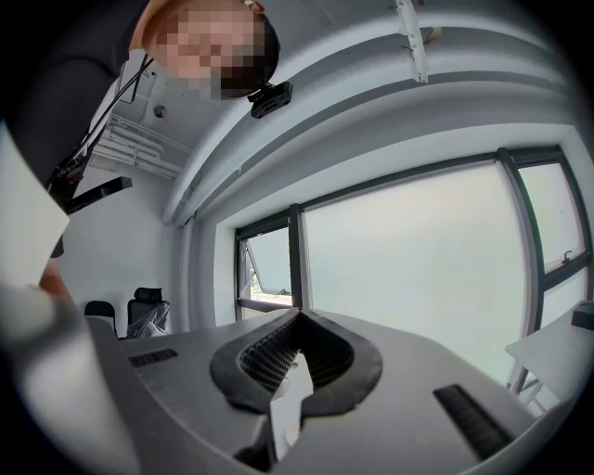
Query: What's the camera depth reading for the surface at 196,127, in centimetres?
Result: roughly 143 centimeters
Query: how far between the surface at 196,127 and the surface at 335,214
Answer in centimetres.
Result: roughly 228 centimeters
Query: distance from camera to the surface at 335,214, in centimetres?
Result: roughly 102 centimeters
